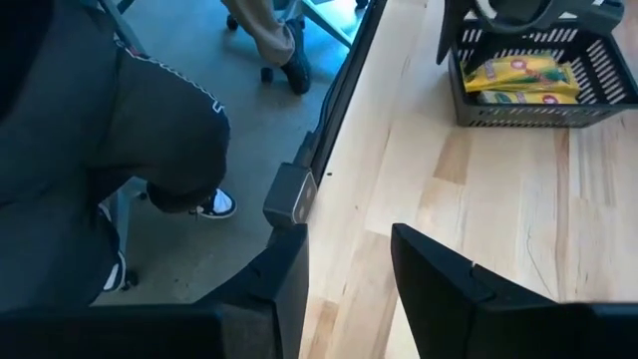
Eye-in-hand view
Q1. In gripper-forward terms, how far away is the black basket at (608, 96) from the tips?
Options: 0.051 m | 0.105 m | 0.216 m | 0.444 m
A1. 0.216 m

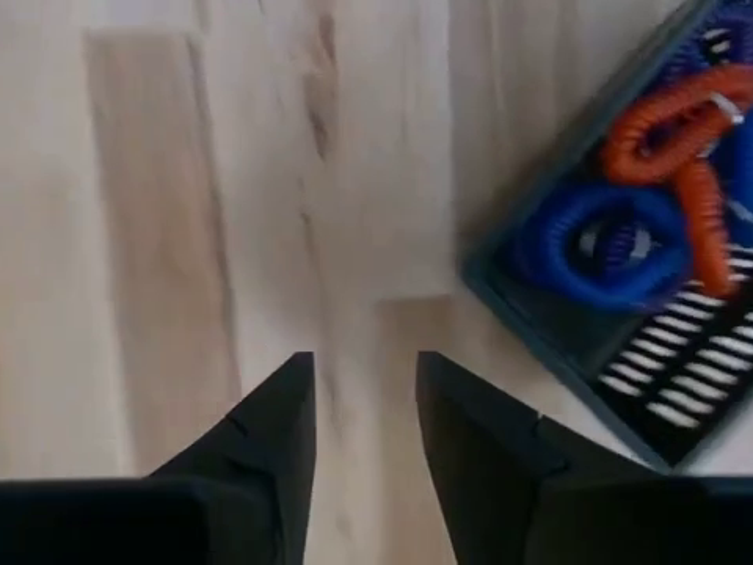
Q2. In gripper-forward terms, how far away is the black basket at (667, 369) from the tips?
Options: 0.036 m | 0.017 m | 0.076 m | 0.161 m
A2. 0.076 m

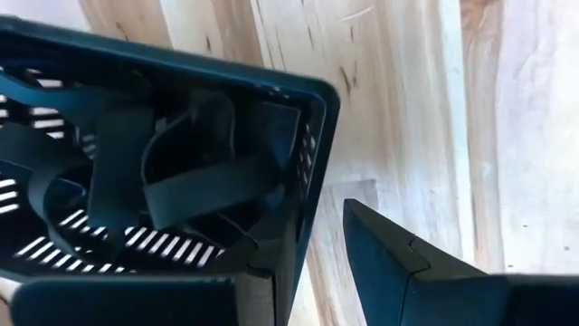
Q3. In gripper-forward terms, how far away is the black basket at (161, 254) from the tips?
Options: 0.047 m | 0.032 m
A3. 0.032 m

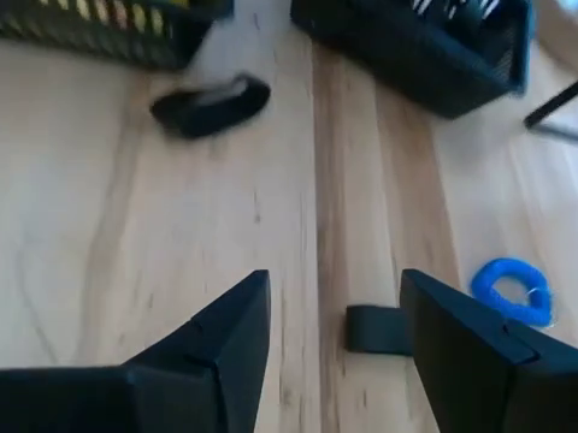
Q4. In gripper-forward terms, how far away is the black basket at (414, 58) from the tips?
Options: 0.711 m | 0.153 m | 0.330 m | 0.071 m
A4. 0.153 m

